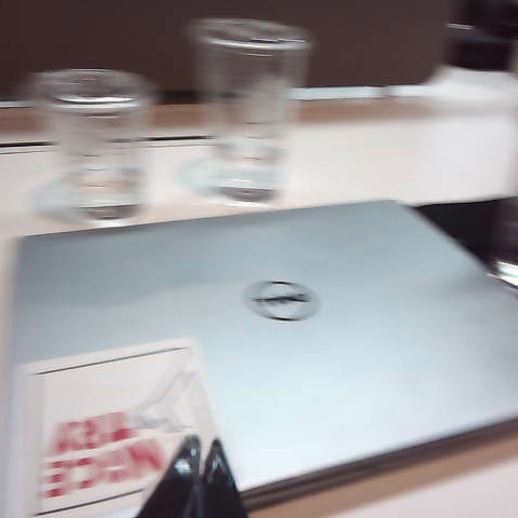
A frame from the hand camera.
Q1. how far is the hand from the cup @ column 250, row 59 at the finger tips
A rough figure will do. Say it as you would aloud.
A1. Fourteen inches.

